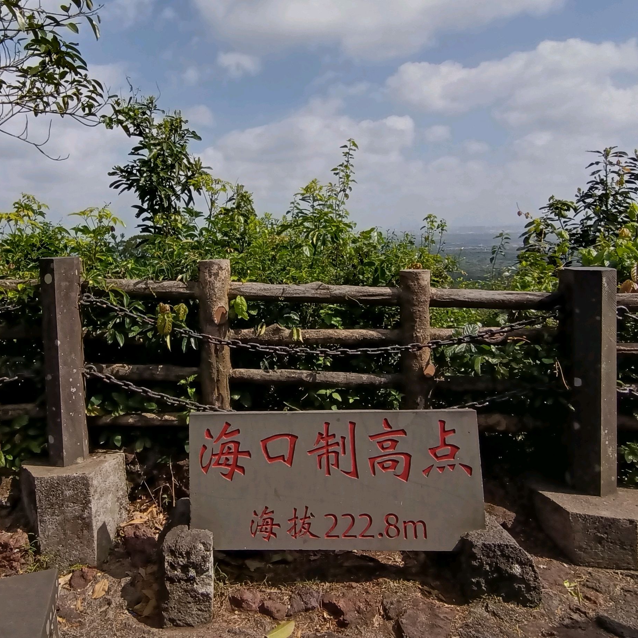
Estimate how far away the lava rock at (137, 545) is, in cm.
338.5
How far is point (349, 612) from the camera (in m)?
2.834
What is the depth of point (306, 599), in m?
2.895
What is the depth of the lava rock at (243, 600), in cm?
291.0
